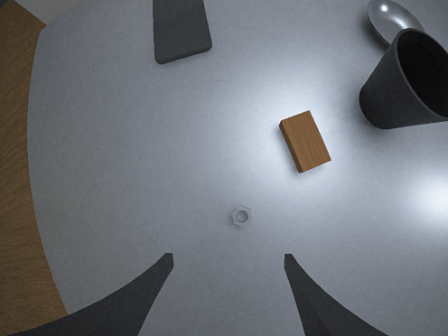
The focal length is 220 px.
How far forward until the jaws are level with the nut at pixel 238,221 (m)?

around 0.093 m

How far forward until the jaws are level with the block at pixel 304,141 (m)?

around 0.090 m

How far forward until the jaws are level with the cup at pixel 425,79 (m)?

around 0.055 m

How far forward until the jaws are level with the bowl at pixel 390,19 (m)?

around 0.123 m

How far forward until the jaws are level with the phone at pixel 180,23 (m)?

around 0.126 m

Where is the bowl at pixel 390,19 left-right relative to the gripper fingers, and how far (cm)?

right by 23.4 cm

